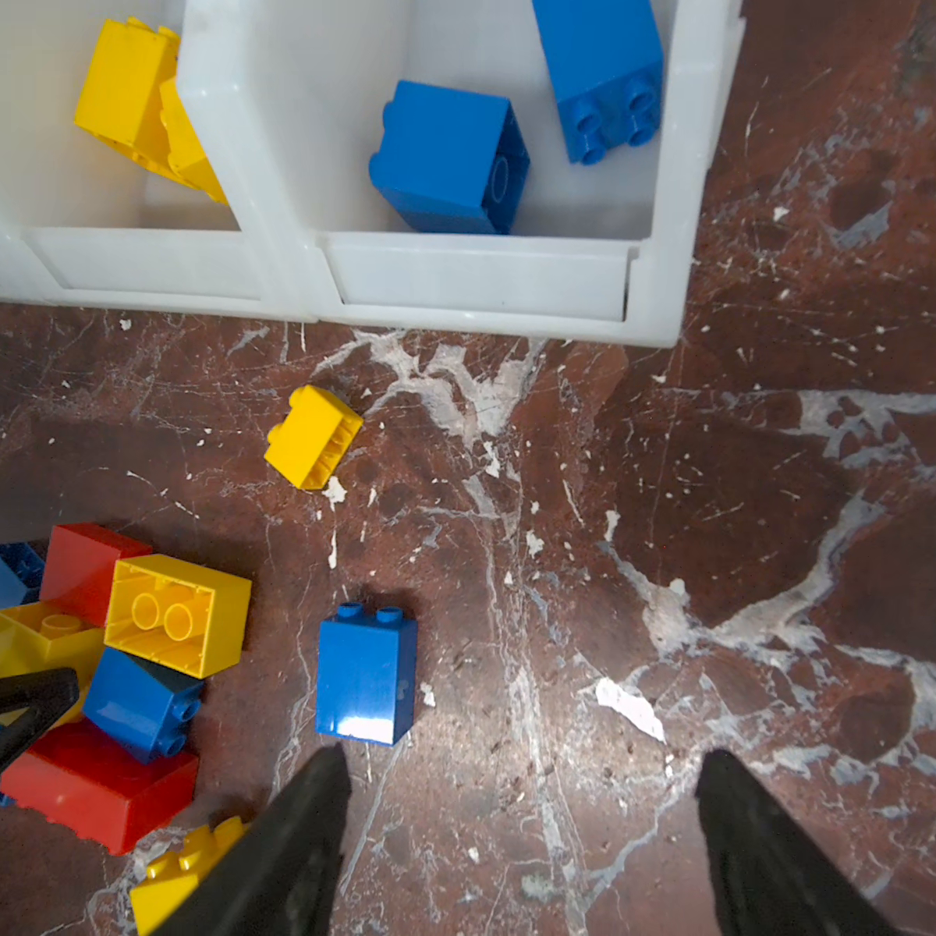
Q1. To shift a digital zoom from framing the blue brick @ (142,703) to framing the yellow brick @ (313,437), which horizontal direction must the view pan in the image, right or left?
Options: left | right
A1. right

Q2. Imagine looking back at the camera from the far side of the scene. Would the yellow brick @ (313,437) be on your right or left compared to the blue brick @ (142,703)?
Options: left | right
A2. left

